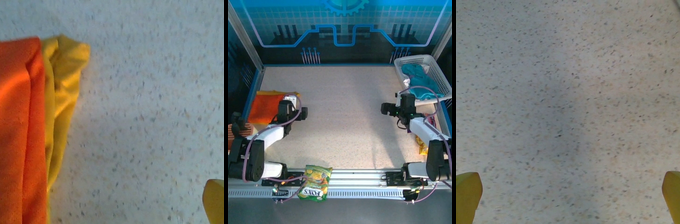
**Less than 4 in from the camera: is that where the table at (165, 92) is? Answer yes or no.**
No

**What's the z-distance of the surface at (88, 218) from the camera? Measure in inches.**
5.9 in

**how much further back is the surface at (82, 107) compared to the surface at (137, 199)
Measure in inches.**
1.3 in

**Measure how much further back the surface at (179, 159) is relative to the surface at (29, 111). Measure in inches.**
1.2 in

